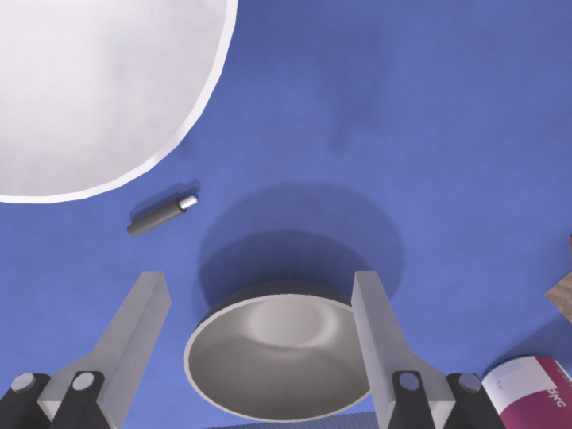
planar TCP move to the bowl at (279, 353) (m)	right by 0.004 / down by 0.140
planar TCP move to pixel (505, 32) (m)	right by 0.110 / up by 0.081
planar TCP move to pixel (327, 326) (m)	right by 0.040 / down by 0.110
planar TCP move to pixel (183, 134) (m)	left by 0.027 / up by 0.052
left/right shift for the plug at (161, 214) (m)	left by 0.060
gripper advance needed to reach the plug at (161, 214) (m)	0.066
